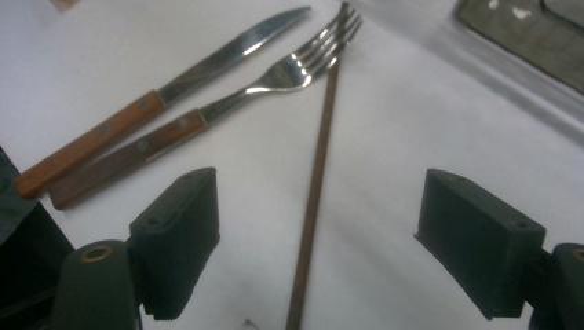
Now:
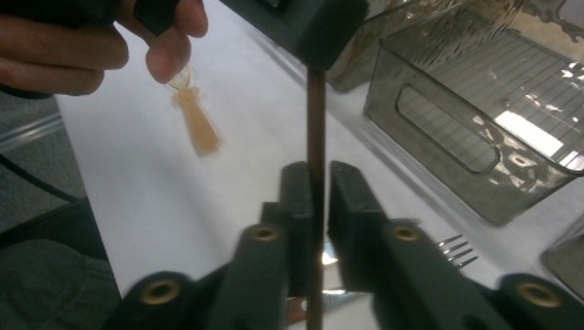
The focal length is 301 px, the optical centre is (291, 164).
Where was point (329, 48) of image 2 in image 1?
moved
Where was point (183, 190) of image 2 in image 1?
[53, 52]
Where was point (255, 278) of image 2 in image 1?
on the gripper
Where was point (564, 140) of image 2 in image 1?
out of view
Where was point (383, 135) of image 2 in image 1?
out of view
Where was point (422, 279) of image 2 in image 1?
on the gripper
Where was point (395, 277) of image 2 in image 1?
on the gripper
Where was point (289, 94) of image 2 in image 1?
out of view
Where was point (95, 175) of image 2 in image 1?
out of view
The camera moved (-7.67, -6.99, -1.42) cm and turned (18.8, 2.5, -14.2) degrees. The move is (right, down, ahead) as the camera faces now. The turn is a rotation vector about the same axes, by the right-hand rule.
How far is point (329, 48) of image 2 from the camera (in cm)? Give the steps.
In image 1: it moved, so can't triangulate
Estimated depth: about 7.5 cm
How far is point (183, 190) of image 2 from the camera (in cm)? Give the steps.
In image 1: (53, 52)
Lens distortion: small
Corrected for the turn = (53, 52) rotated by (-18.8, -2.5, 14.2) degrees = (76, 101)
Disparity in x = 76 - 183 = -107 px
Pixels from centre = 76 - 291 = -215 px
Depth = (focal length * move right - pixels from centre * move ahead) / disparity = (301 * (-7.67) - (-215) * (-1.42)) / (-107) = (-2308.67 - 305.3) / (-107) = -2613.97 / (-107) = 24.4 cm
